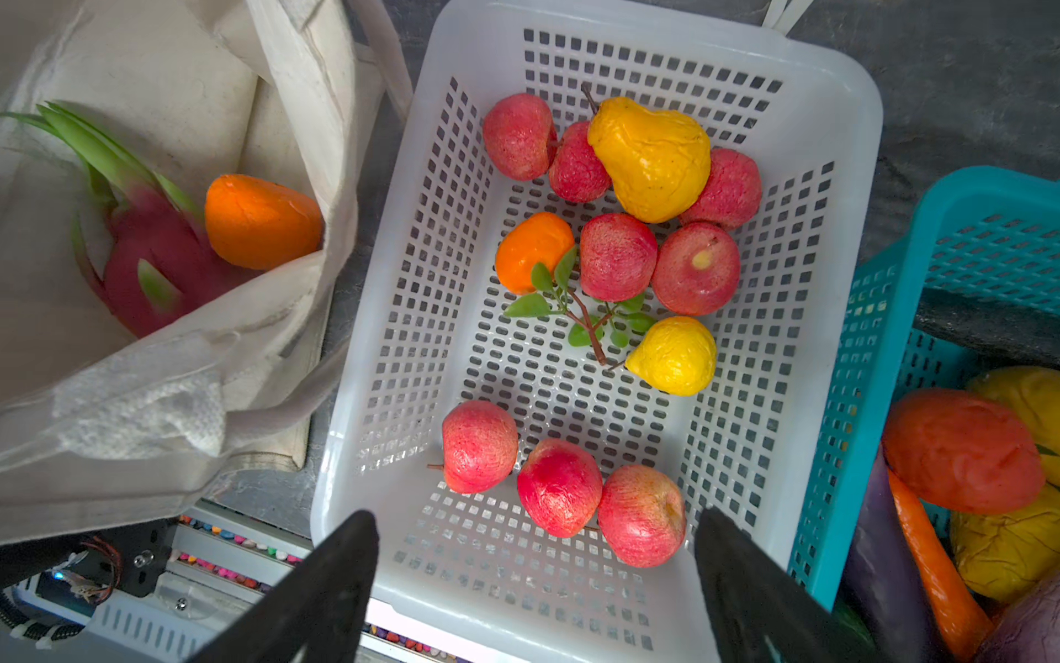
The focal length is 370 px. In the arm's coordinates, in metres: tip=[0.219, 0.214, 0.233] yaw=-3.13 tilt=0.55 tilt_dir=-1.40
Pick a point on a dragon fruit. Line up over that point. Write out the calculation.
Dragon fruit: at (163, 272)
Going straight down, the gripper lands at: (555, 404)
Offset right in the image ≈ -0.259 m
Offset up in the image ≈ 0.091 m
Image right, in the arm's axes = (cos(yaw), sin(yaw)) = (cos(-3.13), sin(-3.13)) = (-1.000, -0.012)
Image up, in the arm's axes = (-sin(yaw), cos(yaw)) = (0.012, -1.000)
Move = offset right * image right + offset up * image up = -0.259 * (-1.000, -0.012) + 0.091 * (0.012, -1.000) = (0.260, -0.088) m
New position = tip + move = (0.219, 0.214) + (0.260, -0.088) = (0.479, 0.126) m
Length of the move = sqrt(0.260^2 + (-0.088)^2) = 0.274 m
Lined up already (within 0.02 m)? 0.274 >= 0.02, so no
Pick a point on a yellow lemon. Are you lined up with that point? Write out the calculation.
Yellow lemon: at (671, 360)
Going straight down, the gripper lands at: (555, 404)
Offset right in the image ≈ 0.080 m
Offset up in the image ≈ 0.036 m
Image right, in the arm's axes = (cos(yaw), sin(yaw)) = (cos(-3.13), sin(-3.13)) = (-1.000, -0.012)
Image up, in the arm's axes = (-sin(yaw), cos(yaw)) = (0.012, -1.000)
Move = offset right * image right + offset up * image up = 0.080 * (-1.000, -0.012) + 0.036 * (0.012, -1.000) = (-0.080, -0.037) m
New position = tip + move = (0.219, 0.214) + (-0.080, -0.037) = (0.139, 0.177) m
Length of the move = sqrt((-0.080)^2 + (-0.037)^2) = 0.088 m
Lined up (within 0.02 m)? 0.088 >= 0.02, so no
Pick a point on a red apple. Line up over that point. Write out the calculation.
Red apple: at (642, 505)
Going straight down, the gripper lands at: (555, 404)
Offset right in the image ≈ 0.057 m
Offset up in the image ≈ -0.052 m
Image right, in the arm's axes = (cos(yaw), sin(yaw)) = (cos(-3.13), sin(-3.13)) = (-1.000, -0.012)
Image up, in the arm's axes = (-sin(yaw), cos(yaw)) = (0.012, -1.000)
Move = offset right * image right + offset up * image up = 0.057 * (-1.000, -0.012) + (-0.052) * (0.012, -1.000) = (-0.058, 0.051) m
New position = tip + move = (0.219, 0.214) + (-0.058, 0.051) = (0.161, 0.265) m
Length of the move = sqrt((-0.058)^2 + 0.051^2) = 0.077 m
Lined up already (within 0.02 m)? 0.077 >= 0.02, so no
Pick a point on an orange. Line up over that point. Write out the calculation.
Orange: at (263, 219)
Going straight down, the gripper lands at: (555, 404)
Offset right in the image ≈ -0.193 m
Offset up in the image ≈ 0.124 m
Image right, in the arm's axes = (cos(yaw), sin(yaw)) = (cos(-3.13), sin(-3.13)) = (-1.000, -0.012)
Image up, in the arm's axes = (-sin(yaw), cos(yaw)) = (0.012, -1.000)
Move = offset right * image right + offset up * image up = -0.193 * (-1.000, -0.012) + 0.124 * (0.012, -1.000) = (0.194, -0.122) m
New position = tip + move = (0.219, 0.214) + (0.194, -0.122) = (0.413, 0.092) m
Length of the move = sqrt(0.194^2 + (-0.122)^2) = 0.229 m
Lined up already (within 0.02 m)? 0.229 >= 0.02, so no
